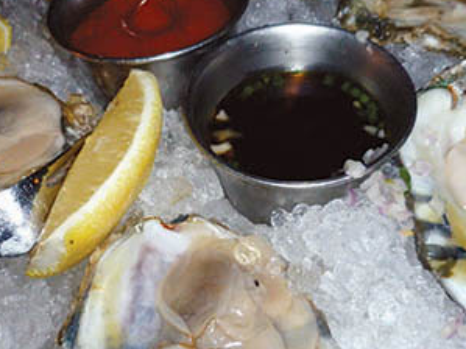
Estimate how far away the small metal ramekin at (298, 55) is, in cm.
19.2
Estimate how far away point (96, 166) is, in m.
0.17
